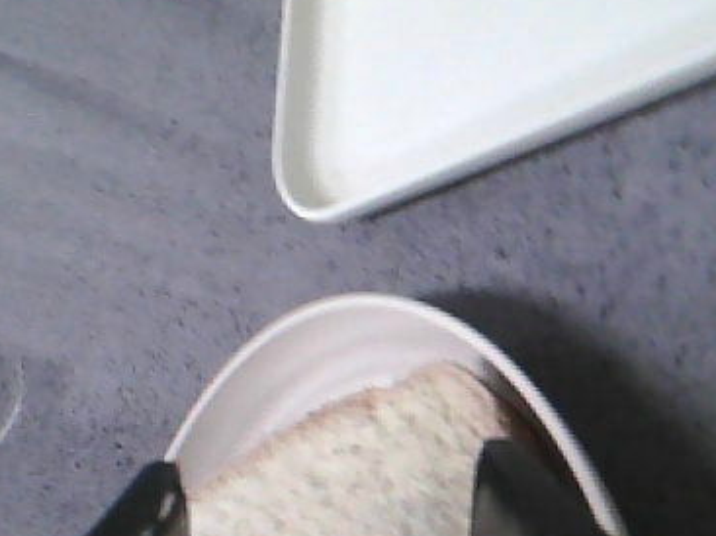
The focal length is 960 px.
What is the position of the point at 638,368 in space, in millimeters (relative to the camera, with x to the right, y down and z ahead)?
(60, 22, 210)

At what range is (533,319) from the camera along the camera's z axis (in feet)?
0.775

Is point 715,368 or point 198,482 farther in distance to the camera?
point 198,482

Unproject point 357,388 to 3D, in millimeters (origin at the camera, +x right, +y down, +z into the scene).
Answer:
(0, 33, 264)

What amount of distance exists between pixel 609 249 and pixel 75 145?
0.355 meters

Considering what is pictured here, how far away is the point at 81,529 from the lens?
0.379 m

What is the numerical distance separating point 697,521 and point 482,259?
88mm

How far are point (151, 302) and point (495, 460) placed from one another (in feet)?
0.972

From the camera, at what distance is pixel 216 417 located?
29.4 centimetres

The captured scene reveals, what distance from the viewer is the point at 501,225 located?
0.827ft

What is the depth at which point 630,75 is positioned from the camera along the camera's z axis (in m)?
0.228

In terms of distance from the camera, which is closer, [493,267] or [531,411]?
[531,411]

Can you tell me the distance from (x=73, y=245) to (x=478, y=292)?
0.276 metres

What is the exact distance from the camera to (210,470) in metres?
0.298

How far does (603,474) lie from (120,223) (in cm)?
28.3

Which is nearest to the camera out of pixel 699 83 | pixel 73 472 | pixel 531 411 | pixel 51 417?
pixel 531 411

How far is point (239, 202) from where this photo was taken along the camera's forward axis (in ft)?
1.176

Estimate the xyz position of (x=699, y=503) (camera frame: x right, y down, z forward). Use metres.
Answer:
(0.066, 0.046, 0.192)

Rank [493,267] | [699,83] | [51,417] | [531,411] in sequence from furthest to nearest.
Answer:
[51,417] → [493,267] → [699,83] → [531,411]

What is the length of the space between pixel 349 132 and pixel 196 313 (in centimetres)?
9.6

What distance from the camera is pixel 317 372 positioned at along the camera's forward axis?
274 millimetres

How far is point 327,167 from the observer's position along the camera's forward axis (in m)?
0.310

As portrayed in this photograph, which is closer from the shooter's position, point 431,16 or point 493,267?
point 493,267
